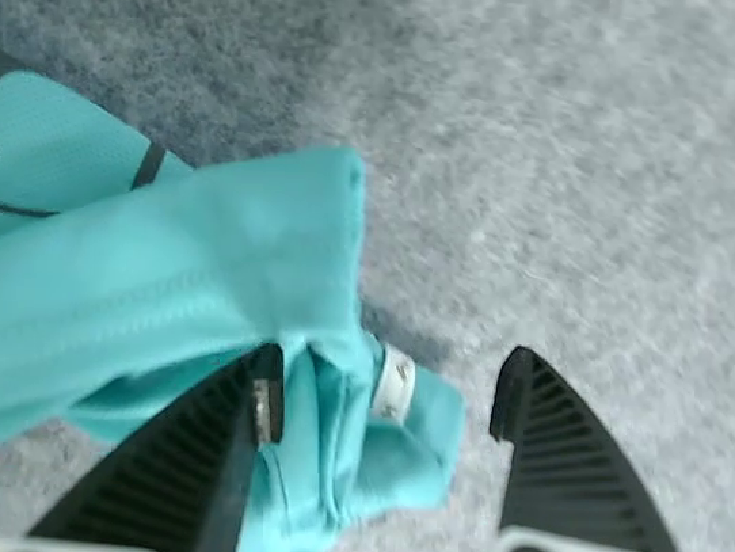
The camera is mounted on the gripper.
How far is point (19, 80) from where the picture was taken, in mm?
147 millimeters
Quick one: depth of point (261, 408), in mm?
114 millimeters
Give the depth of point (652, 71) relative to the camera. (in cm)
17.2 centimeters
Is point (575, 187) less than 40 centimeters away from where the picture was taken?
yes
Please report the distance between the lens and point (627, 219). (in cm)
18.6 centimeters
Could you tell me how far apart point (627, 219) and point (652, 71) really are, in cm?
4.2 centimeters
